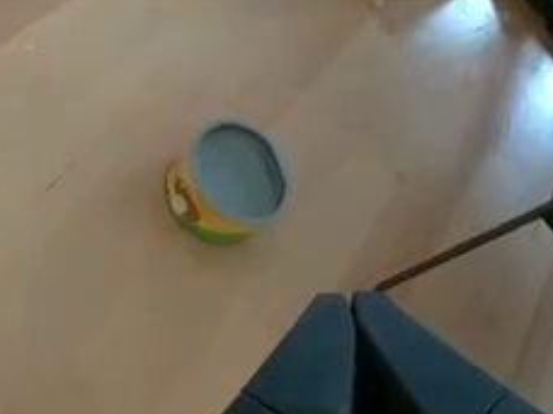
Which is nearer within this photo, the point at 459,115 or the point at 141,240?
the point at 141,240

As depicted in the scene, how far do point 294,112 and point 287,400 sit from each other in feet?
1.51

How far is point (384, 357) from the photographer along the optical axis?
8.4 cm

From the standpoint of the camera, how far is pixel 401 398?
76 millimetres

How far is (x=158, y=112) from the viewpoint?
1.522 feet

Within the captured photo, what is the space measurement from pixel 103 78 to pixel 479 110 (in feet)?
1.08

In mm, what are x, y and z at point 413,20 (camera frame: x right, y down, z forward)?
(112, -153, 643)

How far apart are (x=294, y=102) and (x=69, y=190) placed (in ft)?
0.59

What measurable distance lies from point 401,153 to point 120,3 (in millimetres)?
225

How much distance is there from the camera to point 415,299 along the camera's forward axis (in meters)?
0.52

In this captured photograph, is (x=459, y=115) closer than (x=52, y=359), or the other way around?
(x=52, y=359)

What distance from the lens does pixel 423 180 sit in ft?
1.87

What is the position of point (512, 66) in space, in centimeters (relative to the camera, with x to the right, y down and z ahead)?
(21.0, -12.5, 69.8)

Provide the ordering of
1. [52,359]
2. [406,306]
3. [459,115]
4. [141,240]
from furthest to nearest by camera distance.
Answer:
1. [459,115]
2. [406,306]
3. [141,240]
4. [52,359]

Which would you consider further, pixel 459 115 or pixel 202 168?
pixel 459 115

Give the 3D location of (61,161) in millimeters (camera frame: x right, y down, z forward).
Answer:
(-115, -25, 417)

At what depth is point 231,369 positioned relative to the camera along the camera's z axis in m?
0.42

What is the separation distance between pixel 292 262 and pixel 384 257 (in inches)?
2.96

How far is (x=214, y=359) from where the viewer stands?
42.2cm

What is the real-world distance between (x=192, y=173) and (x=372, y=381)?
0.35m

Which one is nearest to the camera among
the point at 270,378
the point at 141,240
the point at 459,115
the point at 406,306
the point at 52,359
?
the point at 270,378

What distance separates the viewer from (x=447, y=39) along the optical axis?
65.9 centimetres

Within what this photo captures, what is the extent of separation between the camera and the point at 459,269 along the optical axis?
555mm
